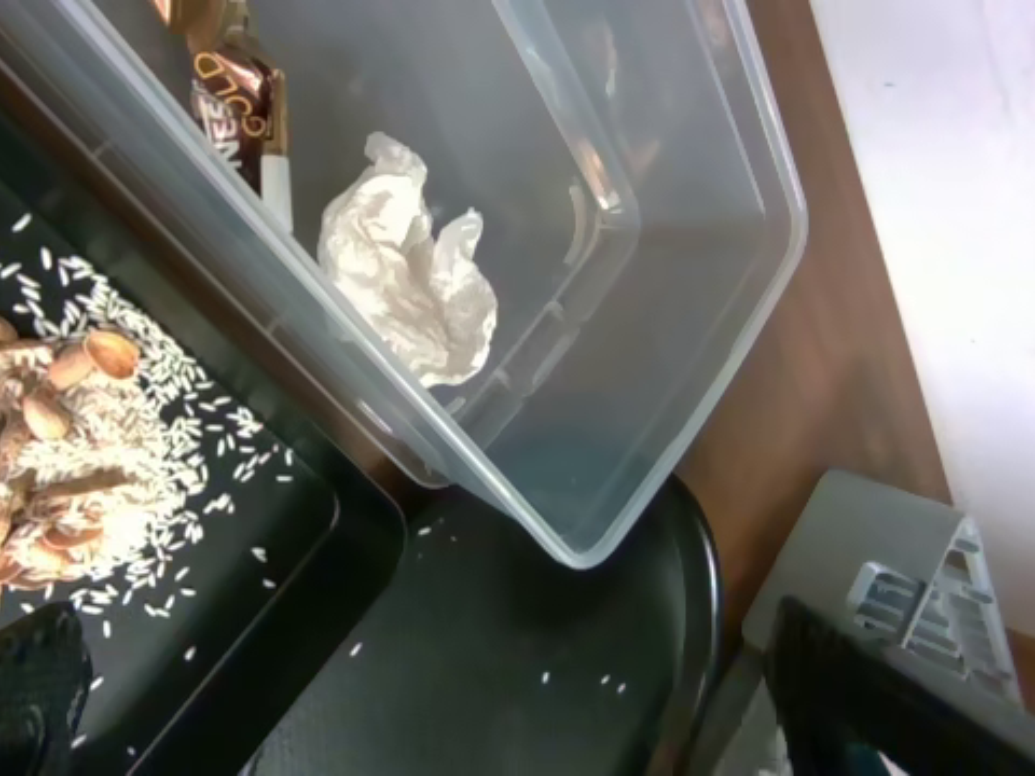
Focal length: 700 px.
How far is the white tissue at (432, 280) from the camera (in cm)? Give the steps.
True size ≈ 7.4 cm
Opposite edges: (348, 187), (490, 344)
Size in pixels = √((490 − 348)² + (344 − 187)²) = 212 px
Distance from the camera = focal length × true size ÷ size in pixels = 700 × 7.4 ÷ 212 = 24.4 cm
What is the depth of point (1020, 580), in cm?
87.0
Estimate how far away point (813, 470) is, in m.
0.585
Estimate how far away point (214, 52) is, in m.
0.209
